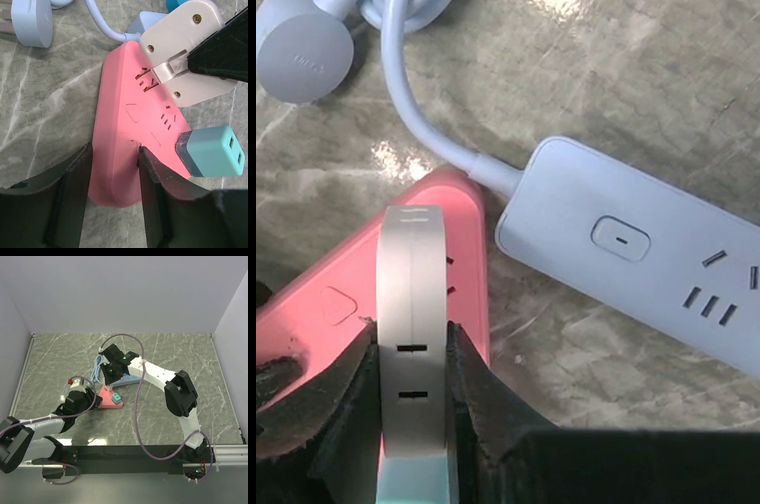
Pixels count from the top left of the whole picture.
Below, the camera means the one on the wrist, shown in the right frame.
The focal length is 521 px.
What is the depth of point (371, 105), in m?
0.207
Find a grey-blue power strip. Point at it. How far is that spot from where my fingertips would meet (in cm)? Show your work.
Where the fingertips would meet: at (414, 336), depth ≈ 14.9 cm
Grey-blue power strip: at (688, 276), depth ≈ 16.9 cm
Ahead = object depth - fingertip depth = 16.9 - 14.9 = 2.0 cm
Right of the fingertips ≈ 8.9 cm
Down from the fingertips ≈ -1.7 cm
Straight-line distance = √(ahead² + right² + down²) = √(2.0² + 8.9² + (-1.7)²) = 9.3 cm
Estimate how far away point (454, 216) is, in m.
0.182
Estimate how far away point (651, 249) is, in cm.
16.9
